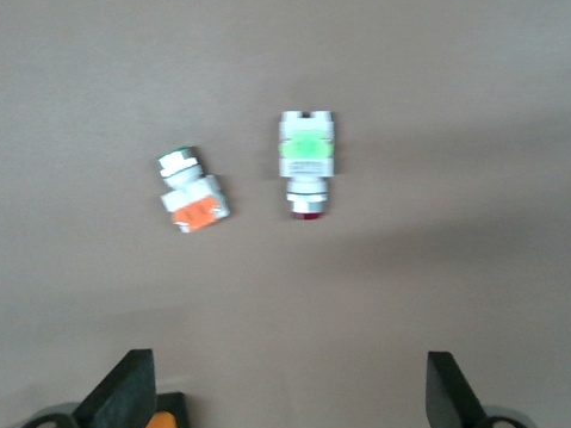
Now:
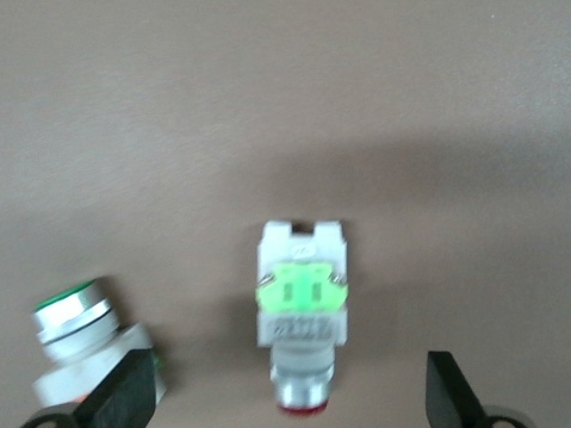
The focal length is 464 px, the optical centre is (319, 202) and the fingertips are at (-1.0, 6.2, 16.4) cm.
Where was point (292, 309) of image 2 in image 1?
[300, 156]
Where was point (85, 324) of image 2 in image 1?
[185, 168]
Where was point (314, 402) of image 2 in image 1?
[313, 211]
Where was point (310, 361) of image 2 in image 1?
[311, 187]
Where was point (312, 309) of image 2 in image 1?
[311, 156]
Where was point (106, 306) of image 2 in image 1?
[196, 161]
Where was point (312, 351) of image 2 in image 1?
[312, 181]
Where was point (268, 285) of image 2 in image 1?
[286, 143]
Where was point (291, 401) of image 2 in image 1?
[299, 210]
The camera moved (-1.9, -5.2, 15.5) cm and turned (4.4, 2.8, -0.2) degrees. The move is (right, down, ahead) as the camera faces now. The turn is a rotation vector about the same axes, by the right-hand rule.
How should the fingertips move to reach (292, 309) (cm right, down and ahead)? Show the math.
Same point in image 1: (300, 156)
Lens distortion: small
Without the rotation = (300, 156) rotated by (-4.4, -2.8, 0.2) degrees = (277, 192)
Disparity in y = 192 - 309 = -117 px
Pixels from centre = 192 - 202 = -10 px
Depth = (focal length * move down - pixels from centre * move ahead) / disparity = (464 * (-5.2) - (-10) * 15.5) / (-117) = (-2412.8 - (-155)) / (-117) = -2257.8 / (-117) = 19.3 cm
Right of the camera = (x - centre x) * depth / focal length = (292 - 319) * 19.3 / 464 = -1.1 cm
Down from the camera = (y - centre y) * depth / focal length = (309 - 202) * 19.3 / 464 = 4.5 cm
Offset = (right, down, depth) - fingertips = (-1.1, 4.5, 19.3) - (-1.0, 6.2, 16.4) = (-0.1, -1.7, 2.9) cm
Between the fingers? no
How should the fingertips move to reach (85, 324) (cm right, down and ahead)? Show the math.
Same point in image 1: (185, 168)
Lens distortion: small
Without the rotation = (185, 168) rotated by (-4.4, -2.8, 0.2) degrees = (161, 203)
Disparity in y = 203 - 324 = -121 px
Pixels from centre = 203 - 202 = 1 px
Depth = (focal length * move down - pixels from centre * move ahead) / disparity = (464 * (-5.2) - 1 * 15.5) / (-121) = (-2412.8 - 15.5) / (-121) = -2428.3 / (-121) = 20.1 cm
Right of the camera ~ -10.3 cm
Down from the camera ~ 5.3 cm
Offset = (right, down, depth) - fingertips = (-10.3, 5.3, 20.1) - (-1.0, 6.2, 16.4) = (-9.3, -0.9, 3.7) cm
Between the fingers? no
